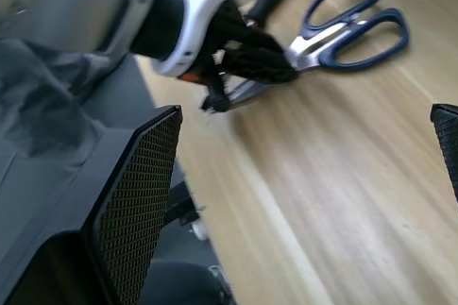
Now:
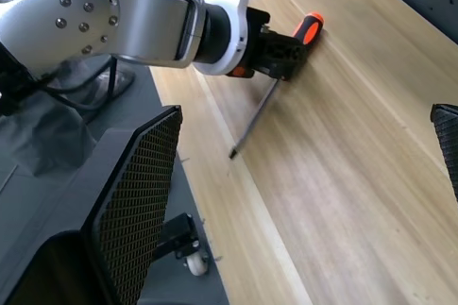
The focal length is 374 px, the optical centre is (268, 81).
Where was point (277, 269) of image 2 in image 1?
[260, 217]
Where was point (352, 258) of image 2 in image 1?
[338, 199]
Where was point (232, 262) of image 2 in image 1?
[213, 214]
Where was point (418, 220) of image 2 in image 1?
[407, 154]
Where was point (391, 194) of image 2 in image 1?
[377, 130]
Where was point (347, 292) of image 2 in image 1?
[333, 233]
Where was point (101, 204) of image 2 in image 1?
on the gripper
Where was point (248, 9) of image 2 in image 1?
moved
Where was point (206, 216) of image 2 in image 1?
[185, 170]
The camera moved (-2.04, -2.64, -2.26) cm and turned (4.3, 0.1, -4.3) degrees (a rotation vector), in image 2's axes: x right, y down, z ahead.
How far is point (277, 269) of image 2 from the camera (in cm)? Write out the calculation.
Same point in image 1: (260, 217)
Lens distortion: small
Corrected for the turn = (260, 217) rotated by (-4.3, -0.1, 4.3) degrees = (248, 249)
Disparity in x = 248 − 277 = -29 px
Pixels from centre = 248 − 268 = -20 px
Depth = (focal length × move right − pixels from centre × move ahead) ÷ disparity = (374 × (-2.04) − (-20) × (-2.26)) ÷ (-29) = (-762.96 − 45.2) ÷ (-29) = -808.16 ÷ (-29) = 27.9 cm
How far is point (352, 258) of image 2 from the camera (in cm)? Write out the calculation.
Same point in image 1: (338, 199)
Lens distortion: small
Corrected for the turn = (338, 199) rotated by (-4.3, -0.1, 4.3) degrees = (329, 236)
Disparity in x = 329 − 352 = -23 px
Pixels from centre = 329 − 268 = 61 px
Depth = (focal length × move right − pixels from centre × move ahead) ÷ disparity = (374 × (-2.04) − 61 × (-2.26)) ÷ (-23) = (-762.96 − (-137.86)) ÷ (-23) = -625.1 ÷ (-23) = 27.2 cm
